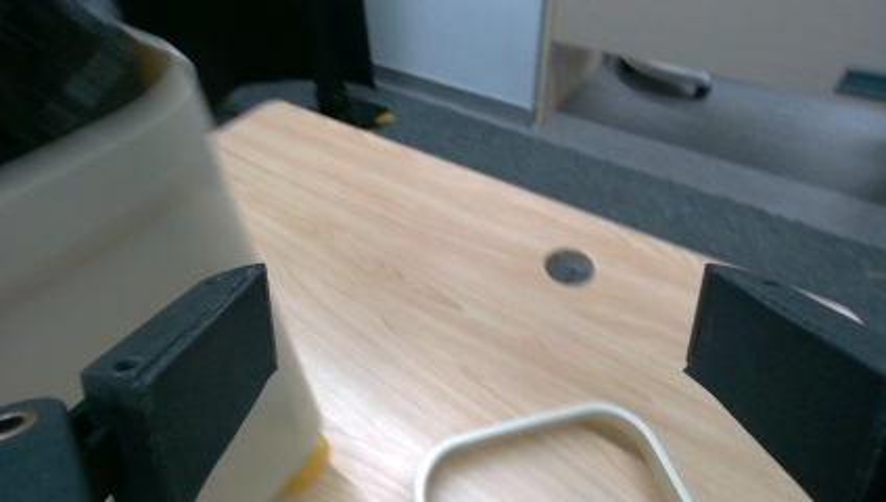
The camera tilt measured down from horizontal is 47°.
